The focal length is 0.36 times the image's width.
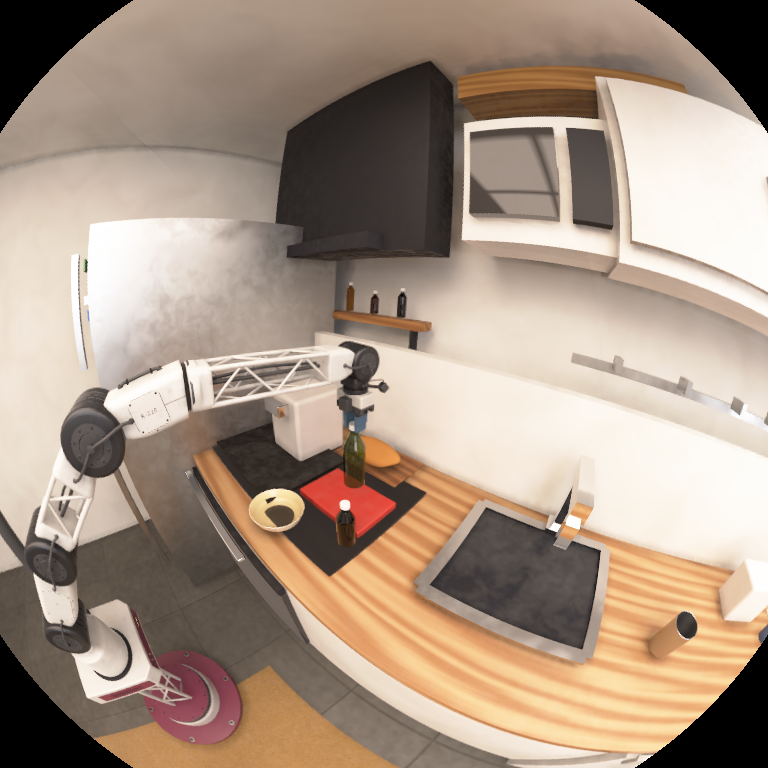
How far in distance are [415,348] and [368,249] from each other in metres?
0.520

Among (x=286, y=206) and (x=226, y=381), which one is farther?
(x=286, y=206)

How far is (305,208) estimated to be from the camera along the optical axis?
117.6 cm

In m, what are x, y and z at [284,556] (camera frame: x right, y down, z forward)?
(-0.296, 0.513, 0.675)

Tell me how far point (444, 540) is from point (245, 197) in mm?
2371

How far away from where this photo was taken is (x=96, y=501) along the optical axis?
108.8 cm

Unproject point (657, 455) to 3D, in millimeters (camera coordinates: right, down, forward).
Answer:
(886, 232, 559)

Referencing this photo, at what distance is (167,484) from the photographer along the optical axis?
0.961m

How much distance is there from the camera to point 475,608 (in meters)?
0.524

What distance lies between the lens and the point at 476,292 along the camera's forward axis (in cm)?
114.4

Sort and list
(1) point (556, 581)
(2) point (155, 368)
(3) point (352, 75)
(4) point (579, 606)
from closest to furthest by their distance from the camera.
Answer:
(2) point (155, 368), (4) point (579, 606), (1) point (556, 581), (3) point (352, 75)

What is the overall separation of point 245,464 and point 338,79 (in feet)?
5.938

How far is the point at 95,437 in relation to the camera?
0.259 meters

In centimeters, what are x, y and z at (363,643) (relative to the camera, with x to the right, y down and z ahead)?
(-4.8, 61.0, 44.6)

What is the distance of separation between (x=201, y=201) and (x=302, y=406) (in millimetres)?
1645

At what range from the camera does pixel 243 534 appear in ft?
2.369

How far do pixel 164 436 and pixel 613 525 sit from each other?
1854 millimetres

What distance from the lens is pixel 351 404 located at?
2.370 feet

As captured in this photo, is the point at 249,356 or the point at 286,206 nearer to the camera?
the point at 249,356

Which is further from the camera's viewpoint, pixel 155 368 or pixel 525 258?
pixel 525 258

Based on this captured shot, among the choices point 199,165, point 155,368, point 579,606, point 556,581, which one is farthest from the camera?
point 199,165

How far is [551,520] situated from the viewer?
0.782m

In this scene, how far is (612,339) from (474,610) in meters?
1.043
